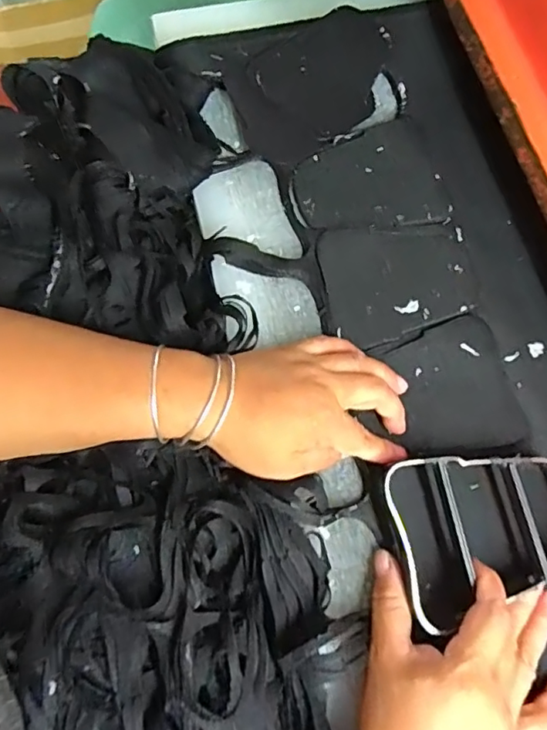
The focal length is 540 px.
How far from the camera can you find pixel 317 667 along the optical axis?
34.3 cm

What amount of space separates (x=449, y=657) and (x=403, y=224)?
0.296 metres

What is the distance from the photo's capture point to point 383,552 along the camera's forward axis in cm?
39.2

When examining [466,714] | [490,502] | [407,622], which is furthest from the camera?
[490,502]

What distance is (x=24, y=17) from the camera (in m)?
0.935

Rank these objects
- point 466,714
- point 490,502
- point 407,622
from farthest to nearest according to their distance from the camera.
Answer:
point 490,502 > point 407,622 > point 466,714

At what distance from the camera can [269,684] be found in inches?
14.59

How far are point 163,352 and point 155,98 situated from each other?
0.696 feet

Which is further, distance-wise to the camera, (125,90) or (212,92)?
(212,92)

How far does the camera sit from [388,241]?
43.8 cm

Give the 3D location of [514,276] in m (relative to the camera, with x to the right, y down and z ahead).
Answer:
(0.197, -0.076, 0.441)

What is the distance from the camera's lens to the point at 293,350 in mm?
394

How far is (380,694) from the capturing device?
34.7cm

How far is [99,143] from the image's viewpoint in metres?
0.385

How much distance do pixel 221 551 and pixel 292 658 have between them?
7.7 cm

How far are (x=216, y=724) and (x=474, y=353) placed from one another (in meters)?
0.292

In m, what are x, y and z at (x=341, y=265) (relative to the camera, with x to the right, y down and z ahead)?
(0.055, -0.083, 0.433)

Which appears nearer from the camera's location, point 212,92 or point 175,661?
point 175,661

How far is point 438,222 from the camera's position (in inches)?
17.43

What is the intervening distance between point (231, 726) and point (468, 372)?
0.274 meters

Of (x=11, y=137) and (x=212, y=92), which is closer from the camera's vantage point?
(x=11, y=137)

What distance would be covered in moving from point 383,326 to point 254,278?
10.8 centimetres

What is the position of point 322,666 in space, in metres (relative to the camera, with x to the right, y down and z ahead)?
(0.028, 0.166, 0.343)
